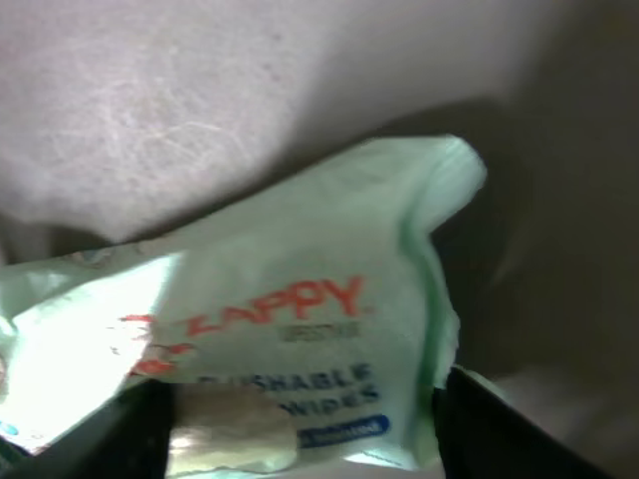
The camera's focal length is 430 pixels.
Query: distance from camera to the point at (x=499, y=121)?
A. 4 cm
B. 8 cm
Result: B
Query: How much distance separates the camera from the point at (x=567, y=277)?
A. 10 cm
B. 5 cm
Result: A
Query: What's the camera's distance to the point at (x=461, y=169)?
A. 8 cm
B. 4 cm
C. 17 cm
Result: A
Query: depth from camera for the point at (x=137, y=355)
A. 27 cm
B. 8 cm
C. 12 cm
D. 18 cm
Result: B
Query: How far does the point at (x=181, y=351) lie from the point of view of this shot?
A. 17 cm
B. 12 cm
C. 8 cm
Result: C
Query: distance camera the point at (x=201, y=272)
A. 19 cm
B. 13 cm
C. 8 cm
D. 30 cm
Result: C
